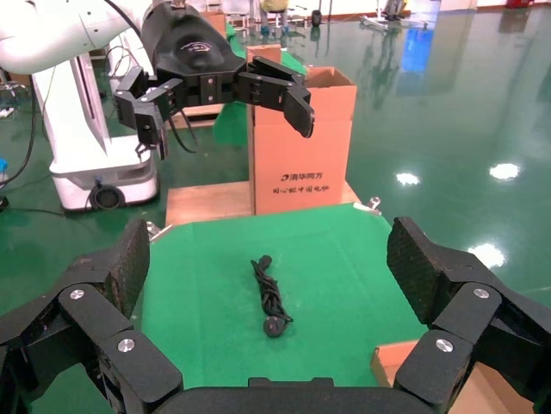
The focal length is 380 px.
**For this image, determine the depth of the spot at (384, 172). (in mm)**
approximately 2321 millimeters

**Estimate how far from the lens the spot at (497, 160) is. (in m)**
approximately 2.419 meters

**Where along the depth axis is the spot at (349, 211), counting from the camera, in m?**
approximately 0.965 meters

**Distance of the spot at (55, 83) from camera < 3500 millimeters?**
yep

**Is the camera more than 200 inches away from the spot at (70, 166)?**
nope

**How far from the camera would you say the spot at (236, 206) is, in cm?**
approximately 194.4 centimeters

